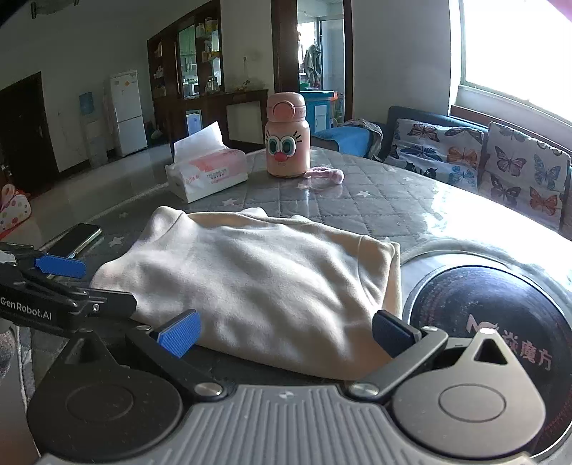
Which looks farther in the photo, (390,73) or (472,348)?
(390,73)

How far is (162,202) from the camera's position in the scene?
1.380 feet

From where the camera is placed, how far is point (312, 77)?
11.140 feet

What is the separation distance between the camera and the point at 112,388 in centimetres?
4.9

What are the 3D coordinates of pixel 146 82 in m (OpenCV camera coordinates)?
(-2.512, -2.984, 3.590)

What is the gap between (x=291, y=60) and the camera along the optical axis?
2203 mm

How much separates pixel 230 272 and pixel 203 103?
8.969ft

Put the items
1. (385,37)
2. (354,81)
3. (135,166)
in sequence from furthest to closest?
(135,166)
(354,81)
(385,37)

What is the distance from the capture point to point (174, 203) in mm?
412

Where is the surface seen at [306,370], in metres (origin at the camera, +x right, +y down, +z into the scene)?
(0.014, 0.083, 0.170)

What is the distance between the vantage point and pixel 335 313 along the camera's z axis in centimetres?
19.6

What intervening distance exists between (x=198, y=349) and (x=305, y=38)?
4326mm

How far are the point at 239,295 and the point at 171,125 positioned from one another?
422.7 cm

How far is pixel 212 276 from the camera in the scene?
0.23 metres

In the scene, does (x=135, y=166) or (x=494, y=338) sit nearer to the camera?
(x=494, y=338)

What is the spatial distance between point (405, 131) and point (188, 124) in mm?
3316

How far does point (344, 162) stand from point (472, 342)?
53.8 cm

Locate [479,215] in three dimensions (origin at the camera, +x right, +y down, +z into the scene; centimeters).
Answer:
(32.5, -5.6, 36.3)

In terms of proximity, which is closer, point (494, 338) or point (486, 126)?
point (494, 338)

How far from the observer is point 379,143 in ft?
5.05

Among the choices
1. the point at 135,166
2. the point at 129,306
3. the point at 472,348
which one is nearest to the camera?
the point at 472,348

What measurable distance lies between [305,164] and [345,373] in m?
0.39

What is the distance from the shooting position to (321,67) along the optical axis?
342.0cm
